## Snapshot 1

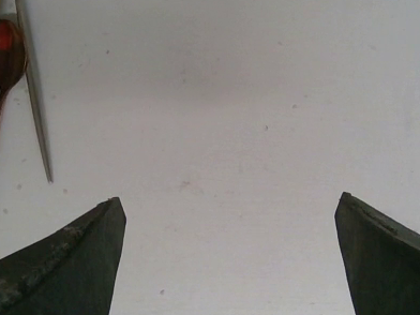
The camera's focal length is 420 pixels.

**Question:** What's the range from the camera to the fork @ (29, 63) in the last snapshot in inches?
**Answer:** Approximately 13.6 in

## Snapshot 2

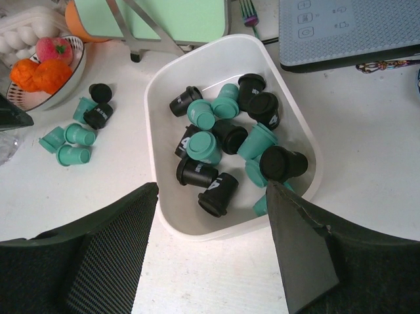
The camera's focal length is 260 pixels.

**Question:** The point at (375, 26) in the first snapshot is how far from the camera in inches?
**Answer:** Approximately 14.8 in

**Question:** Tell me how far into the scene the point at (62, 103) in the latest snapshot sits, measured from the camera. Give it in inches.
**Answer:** Approximately 20.4 in

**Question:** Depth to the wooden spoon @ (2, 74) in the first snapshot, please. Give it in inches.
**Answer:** Approximately 13.4 in

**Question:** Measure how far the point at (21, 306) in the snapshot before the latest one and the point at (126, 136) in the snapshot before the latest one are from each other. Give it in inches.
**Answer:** Approximately 11.2 in

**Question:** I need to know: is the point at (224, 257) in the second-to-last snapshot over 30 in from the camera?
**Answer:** No

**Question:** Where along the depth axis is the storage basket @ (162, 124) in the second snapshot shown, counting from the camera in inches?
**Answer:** Approximately 13.6 in

